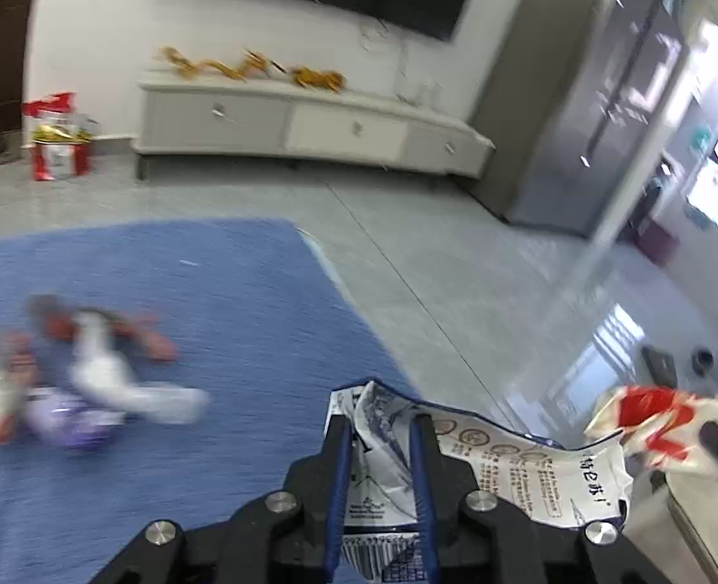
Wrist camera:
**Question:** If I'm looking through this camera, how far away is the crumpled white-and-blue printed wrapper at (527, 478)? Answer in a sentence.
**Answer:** The distance from the camera to the crumpled white-and-blue printed wrapper at (527, 478) is 0.12m.

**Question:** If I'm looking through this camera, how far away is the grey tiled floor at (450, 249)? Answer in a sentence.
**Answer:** The distance from the camera to the grey tiled floor at (450, 249) is 1.62m.

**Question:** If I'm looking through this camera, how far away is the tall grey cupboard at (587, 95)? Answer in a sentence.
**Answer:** The distance from the camera to the tall grey cupboard at (587, 95) is 1.65m.

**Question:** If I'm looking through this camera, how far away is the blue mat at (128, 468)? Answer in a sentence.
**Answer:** The distance from the camera to the blue mat at (128, 468) is 0.20m.

